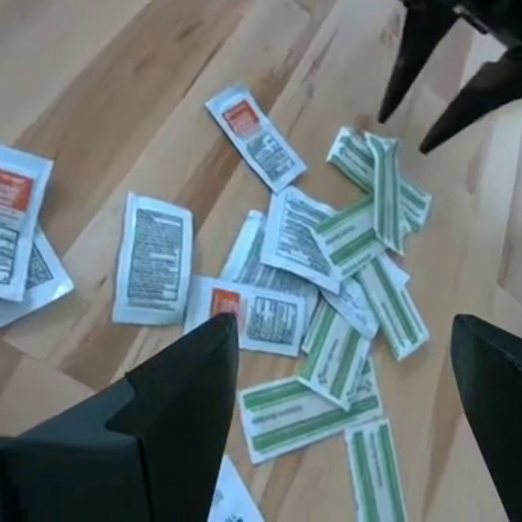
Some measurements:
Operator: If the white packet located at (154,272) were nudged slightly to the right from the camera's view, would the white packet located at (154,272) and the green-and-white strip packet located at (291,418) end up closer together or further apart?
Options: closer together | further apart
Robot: closer together
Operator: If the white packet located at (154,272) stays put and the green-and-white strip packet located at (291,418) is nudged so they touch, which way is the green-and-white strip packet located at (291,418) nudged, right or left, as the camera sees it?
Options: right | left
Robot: left
